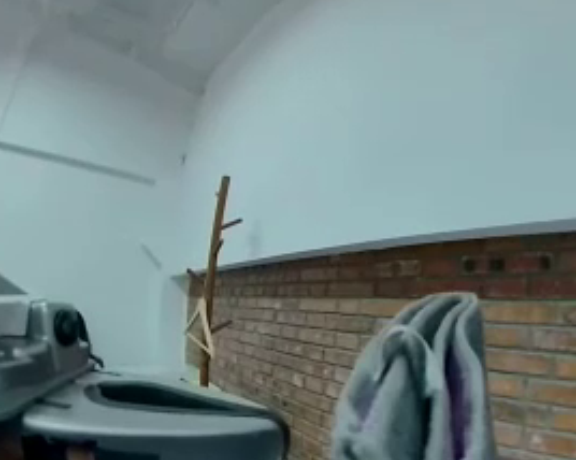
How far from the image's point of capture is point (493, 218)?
1.806ft

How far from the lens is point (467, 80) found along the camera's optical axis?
0.69 meters

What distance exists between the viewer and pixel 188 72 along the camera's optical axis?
326.1 centimetres

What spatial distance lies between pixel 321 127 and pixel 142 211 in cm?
213.1

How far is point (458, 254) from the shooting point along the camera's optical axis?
744mm

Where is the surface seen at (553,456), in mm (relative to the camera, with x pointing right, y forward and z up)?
(511, 405, -472)

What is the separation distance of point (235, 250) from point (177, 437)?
150.5 cm

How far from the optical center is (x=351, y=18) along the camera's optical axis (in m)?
1.26

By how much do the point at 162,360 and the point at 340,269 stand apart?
2121 millimetres

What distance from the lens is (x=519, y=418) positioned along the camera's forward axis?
19.61 inches

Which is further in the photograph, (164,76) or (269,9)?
(164,76)

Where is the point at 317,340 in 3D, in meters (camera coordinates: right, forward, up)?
(0.091, 1.173, -0.405)

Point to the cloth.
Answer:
(420, 411)

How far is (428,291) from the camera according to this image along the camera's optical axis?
79.8 centimetres

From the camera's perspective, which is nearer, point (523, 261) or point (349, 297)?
point (523, 261)

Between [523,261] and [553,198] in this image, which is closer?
[553,198]

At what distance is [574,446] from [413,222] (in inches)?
24.72

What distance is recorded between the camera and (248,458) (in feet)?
0.38
